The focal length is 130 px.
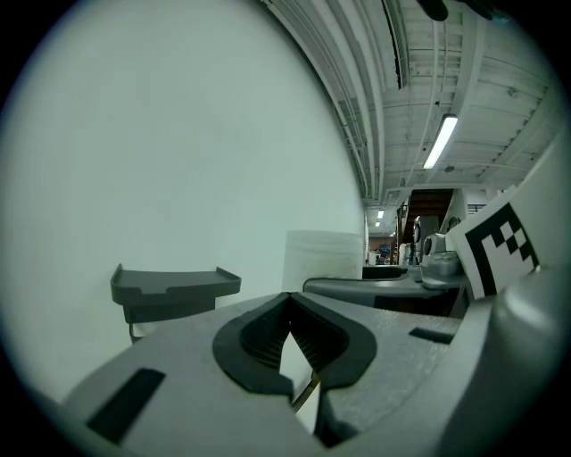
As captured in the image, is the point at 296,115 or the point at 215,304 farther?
the point at 296,115

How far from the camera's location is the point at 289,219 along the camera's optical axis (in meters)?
0.461

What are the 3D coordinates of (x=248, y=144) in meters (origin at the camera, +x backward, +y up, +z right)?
(-0.304, 0.214, -0.097)

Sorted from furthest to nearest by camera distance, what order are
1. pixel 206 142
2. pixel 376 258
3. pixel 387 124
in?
pixel 376 258, pixel 387 124, pixel 206 142

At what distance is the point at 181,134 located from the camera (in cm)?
17.4

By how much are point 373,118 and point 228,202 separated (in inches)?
74.37

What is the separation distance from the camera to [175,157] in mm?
174

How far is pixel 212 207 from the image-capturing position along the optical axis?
24.2 cm

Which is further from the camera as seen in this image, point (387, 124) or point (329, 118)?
point (387, 124)

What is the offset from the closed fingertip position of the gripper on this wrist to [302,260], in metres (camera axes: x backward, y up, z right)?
(-0.010, 0.024, 0.006)

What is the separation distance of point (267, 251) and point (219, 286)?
218 mm

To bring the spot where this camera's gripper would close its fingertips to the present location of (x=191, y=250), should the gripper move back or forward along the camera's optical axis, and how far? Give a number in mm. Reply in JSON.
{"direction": "forward", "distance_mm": 97}

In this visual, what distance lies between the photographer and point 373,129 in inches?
50.97

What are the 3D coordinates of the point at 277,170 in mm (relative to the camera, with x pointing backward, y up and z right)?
(-403, 183, -30)

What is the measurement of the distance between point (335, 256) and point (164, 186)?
0.259 meters

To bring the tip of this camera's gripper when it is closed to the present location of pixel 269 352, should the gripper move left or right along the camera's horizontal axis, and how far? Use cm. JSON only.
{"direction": "left", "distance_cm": 1.9}

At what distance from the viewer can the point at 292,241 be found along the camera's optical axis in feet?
0.426

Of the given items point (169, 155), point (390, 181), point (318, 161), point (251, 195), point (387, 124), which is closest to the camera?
point (169, 155)

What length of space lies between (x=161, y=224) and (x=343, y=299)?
10.06 inches

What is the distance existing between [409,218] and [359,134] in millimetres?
3423

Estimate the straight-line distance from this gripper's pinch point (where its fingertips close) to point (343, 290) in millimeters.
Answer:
41

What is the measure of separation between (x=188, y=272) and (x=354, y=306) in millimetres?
245

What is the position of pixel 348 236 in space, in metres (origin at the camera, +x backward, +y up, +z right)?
(-0.115, -0.007, 0.056)

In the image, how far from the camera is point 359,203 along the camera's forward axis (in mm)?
2678

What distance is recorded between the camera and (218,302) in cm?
24.6

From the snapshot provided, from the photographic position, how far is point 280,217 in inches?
16.58

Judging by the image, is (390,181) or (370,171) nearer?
(370,171)
